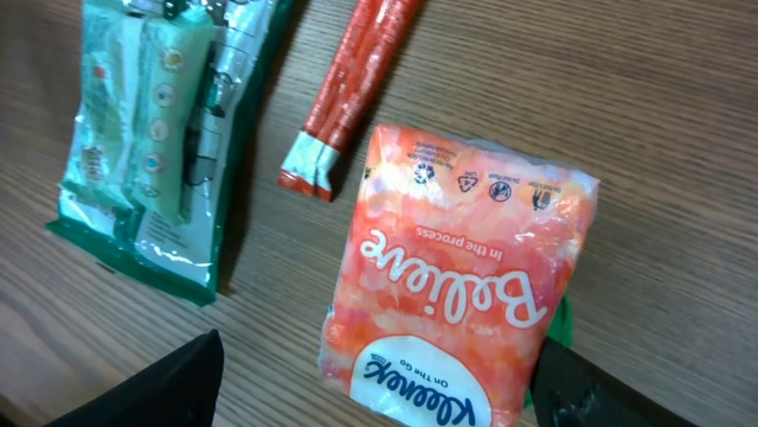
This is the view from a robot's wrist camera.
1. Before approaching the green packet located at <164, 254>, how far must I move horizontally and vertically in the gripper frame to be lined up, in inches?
Go 5 inches left and 2 inches down.
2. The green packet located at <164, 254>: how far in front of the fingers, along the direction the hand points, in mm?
Roughly 142 millimeters.
